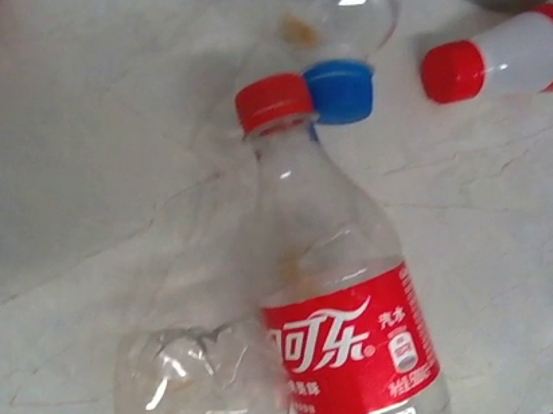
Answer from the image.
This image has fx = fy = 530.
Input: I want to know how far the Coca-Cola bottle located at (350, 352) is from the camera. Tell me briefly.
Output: Approximately 194 millimetres.
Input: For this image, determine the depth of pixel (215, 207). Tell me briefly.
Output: Roughly 232 millimetres from the viewpoint.
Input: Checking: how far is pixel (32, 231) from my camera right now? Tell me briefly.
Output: That's 201 millimetres.
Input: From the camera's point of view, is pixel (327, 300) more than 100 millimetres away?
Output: yes
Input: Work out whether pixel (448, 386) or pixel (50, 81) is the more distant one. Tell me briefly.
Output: Pixel (448, 386) is the more distant one.
